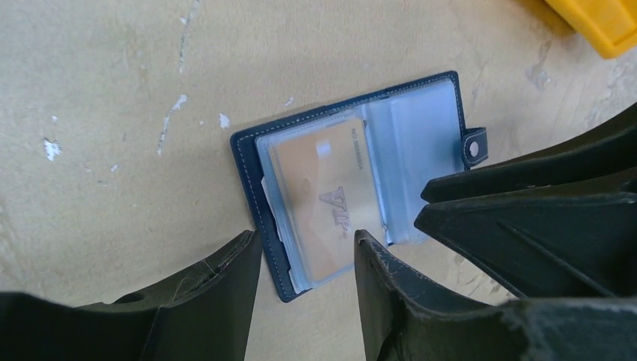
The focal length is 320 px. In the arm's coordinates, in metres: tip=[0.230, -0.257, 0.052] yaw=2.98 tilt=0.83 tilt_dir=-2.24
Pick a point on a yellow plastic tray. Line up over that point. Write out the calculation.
Yellow plastic tray: at (602, 19)
Where the gripper would land: (278, 221)
Error right in the picture ≈ 0.246 m
Error up in the picture ≈ 0.136 m
Picture right, in the arm's axes = (cos(yaw), sin(yaw)) = (cos(2.98), sin(2.98)) = (-0.987, 0.161)
Picture up, in the arm's axes = (-sin(yaw), cos(yaw)) = (-0.161, -0.987)
Move = error right · picture right + error up · picture up = 0.246 · (-0.987, 0.161) + 0.136 · (-0.161, -0.987) = (-0.265, -0.095) m
Goal = tip + move = (0.230, -0.257) + (-0.265, -0.095) = (-0.035, -0.352) m
Length of the move = √((-0.265)² + (-0.095)²) = 0.282 m
Lined up to begin with (within 0.02 m)? 0.282 ≥ 0.02, so no
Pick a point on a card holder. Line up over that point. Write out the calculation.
Card holder: at (394, 139)
Where the gripper would land: (278, 221)
Error right in the picture ≈ 0.077 m
Error up in the picture ≈ 0.046 m
Picture right, in the arm's axes = (cos(yaw), sin(yaw)) = (cos(2.98), sin(2.98)) = (-0.987, 0.161)
Picture up, in the arm's axes = (-sin(yaw), cos(yaw)) = (-0.161, -0.987)
Move = error right · picture right + error up · picture up = 0.077 · (-0.987, 0.161) + 0.046 · (-0.161, -0.987) = (-0.083, -0.033) m
Goal = tip + move = (0.230, -0.257) + (-0.083, -0.033) = (0.147, -0.290) m
Length of the move = √((-0.083)² + (-0.033)²) = 0.089 m
Lined up to begin with (within 0.02 m)? 0.089 ≥ 0.02, so no
